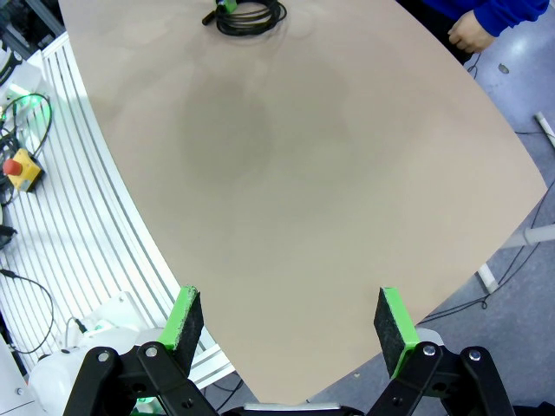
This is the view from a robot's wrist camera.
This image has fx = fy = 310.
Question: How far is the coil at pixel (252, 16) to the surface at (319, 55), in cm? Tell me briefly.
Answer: They're about 15.4 cm apart.

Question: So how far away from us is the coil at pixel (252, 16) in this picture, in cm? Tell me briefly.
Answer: It's about 49.2 cm away.

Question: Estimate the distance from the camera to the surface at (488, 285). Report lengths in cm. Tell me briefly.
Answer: Depth: 119.3 cm.

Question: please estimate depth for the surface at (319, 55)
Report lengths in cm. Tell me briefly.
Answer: That's 47.0 cm.

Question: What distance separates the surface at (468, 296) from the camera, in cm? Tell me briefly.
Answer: Approximately 122.3 cm.

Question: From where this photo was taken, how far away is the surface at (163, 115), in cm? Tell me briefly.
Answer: That's 46.2 cm.

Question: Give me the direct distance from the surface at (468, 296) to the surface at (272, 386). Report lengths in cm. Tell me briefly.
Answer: Somewhere around 122.2 cm.

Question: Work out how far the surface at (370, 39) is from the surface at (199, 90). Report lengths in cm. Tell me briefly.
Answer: I'd say 30.7 cm.

